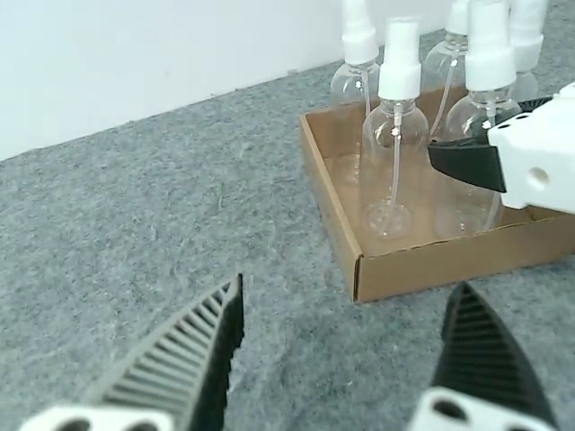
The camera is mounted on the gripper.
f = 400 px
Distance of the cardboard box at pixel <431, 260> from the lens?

24.3 cm

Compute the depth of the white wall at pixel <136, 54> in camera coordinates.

41.3 cm

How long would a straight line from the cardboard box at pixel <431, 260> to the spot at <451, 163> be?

6.0 cm

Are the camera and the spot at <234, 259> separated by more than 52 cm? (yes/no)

No

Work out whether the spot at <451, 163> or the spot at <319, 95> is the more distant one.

The spot at <319, 95>

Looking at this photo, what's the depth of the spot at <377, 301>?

26.3 cm

